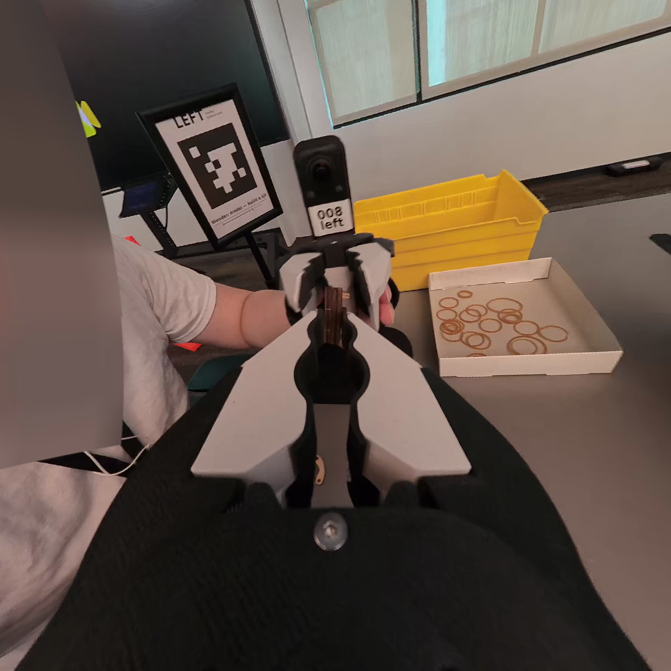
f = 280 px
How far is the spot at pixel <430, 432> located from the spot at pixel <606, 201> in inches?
About 107.9 inches apart.
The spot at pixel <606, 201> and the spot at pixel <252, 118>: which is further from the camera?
The spot at pixel <606, 201> lies farther out.
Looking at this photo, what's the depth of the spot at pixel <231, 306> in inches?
The camera is 18.3 inches from the spot at pixel <231, 306>.
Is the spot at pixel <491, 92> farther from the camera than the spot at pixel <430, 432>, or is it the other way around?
The farther one is the spot at pixel <491, 92>.
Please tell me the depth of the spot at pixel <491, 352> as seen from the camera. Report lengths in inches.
Depth: 13.8 inches.
